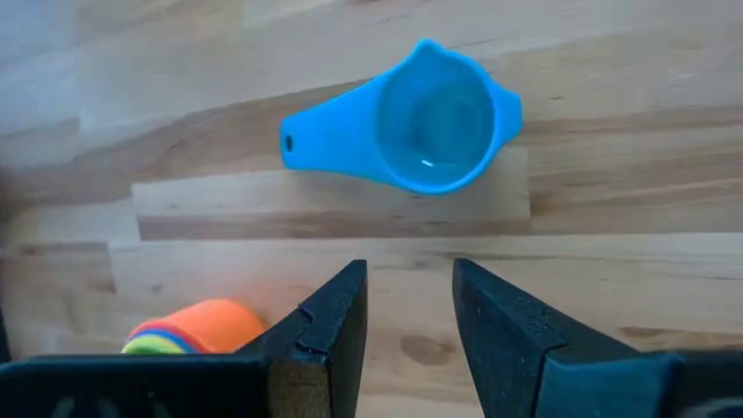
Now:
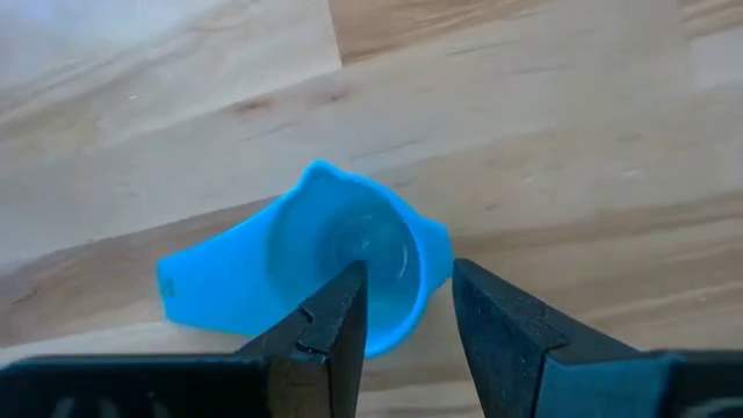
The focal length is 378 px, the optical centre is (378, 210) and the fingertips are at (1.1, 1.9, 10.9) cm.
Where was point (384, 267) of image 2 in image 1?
[461, 138]
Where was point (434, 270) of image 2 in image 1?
[504, 132]
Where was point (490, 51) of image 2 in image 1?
out of view
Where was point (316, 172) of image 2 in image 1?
[424, 49]
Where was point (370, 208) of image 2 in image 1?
[461, 86]
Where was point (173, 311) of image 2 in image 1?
[292, 160]
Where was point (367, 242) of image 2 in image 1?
[453, 115]
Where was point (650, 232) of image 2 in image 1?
[691, 129]
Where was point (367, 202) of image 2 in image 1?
[459, 79]
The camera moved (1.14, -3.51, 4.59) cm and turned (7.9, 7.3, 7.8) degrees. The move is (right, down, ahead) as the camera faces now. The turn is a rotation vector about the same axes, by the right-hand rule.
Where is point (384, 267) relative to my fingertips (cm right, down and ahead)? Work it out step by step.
Match in image 1: (461, 138)
Lens distortion: small
With the camera's turn undone = (461, 138) rotated by (-7.9, -7.3, -7.8) degrees = (404, 185)
Shift in y = 185 − 267 = -82 px
Pixels from centre = 185 − 210 = -25 px
Depth = (focal length × move down − pixels from centre × move ahead) / shift = (378 × (-3.51) − (-25) × 4.59) / (-82) = (-1326.78 − (-114.75)) / (-82) = -1212.03 / (-82) = 14.8 cm
Right of the camera = (x − centre x) × depth / focal length = (384 − 378) × 14.8 / 378 = 0.2 cm
Down from the camera = (y − centre y) × depth / focal length = (267 − 210) × 14.8 / 378 = 2.2 cm
Offset = (right, down, depth) − fingertips = (0.2, 2.2, 14.8) − (1.1, 1.9, 10.9) = (-0.9, 0.3, 3.9) cm
Is that point where the fingertips would close? no
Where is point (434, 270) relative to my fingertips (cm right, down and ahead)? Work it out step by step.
Match in image 1: (504, 132)
Lens distortion: small
With the camera's turn undone = (504, 132) rotated by (-7.9, -7.3, -7.8) degrees = (443, 174)
Shift in y = 174 − 270 = -96 px
Pixels from centre = 174 − 210 = -36 px
Depth = (focal length × move down − pixels from centre × move ahead) / shift = (378 × (-3.51) − (-36) × 4.59) / (-96) = (-1326.78 − (-165.24)) / (-96) = -1161.54 / (-96) = 12.1 cm
Right of the camera = (x − centre x) × depth / focal length = (434 − 378) × 12.1 / 378 = 1.8 cm
Down from the camera = (y − centre y) × depth / focal length = (270 − 210) × 12.1 / 378 = 1.9 cm
Offset = (right, down, depth) − fingertips = (1.8, 1.9, 12.1) − (1.1, 1.9, 10.9) = (0.7, 0.0, 1.2) cm
Is that point where the fingertips would close? maybe
